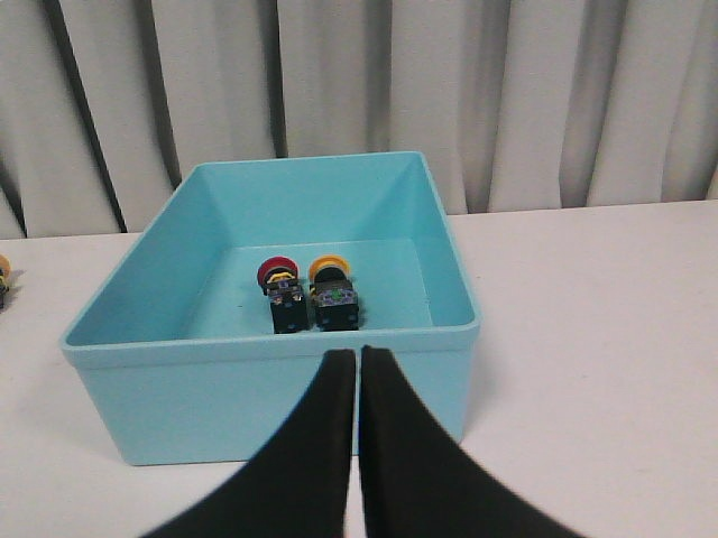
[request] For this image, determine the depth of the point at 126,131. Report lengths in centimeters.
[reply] 61.0 cm
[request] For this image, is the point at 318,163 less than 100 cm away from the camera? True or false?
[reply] True
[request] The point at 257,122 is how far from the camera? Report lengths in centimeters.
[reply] 61.5 cm
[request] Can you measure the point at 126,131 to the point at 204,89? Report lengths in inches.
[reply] 4.1 in
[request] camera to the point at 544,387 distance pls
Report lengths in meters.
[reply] 0.408 m
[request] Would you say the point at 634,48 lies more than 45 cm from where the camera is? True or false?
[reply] True
